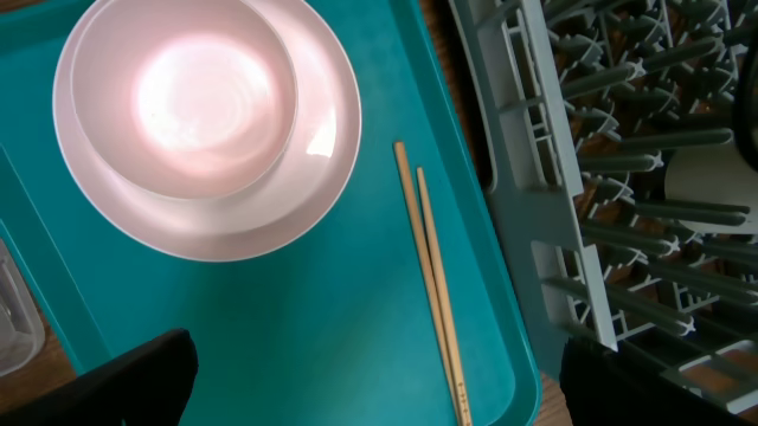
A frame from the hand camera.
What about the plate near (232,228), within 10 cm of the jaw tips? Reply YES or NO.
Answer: NO
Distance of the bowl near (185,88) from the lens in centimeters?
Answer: 25.1 cm
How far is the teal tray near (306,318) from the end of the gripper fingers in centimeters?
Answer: 20.4 cm
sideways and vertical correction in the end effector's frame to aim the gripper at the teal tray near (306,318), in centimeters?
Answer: 5.5 cm to the left and 12.4 cm down
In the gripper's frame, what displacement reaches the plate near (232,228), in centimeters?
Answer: 10.2 cm to the left, 5.4 cm down and 16.3 cm forward
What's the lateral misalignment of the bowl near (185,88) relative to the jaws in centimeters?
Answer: 12.7 cm to the left
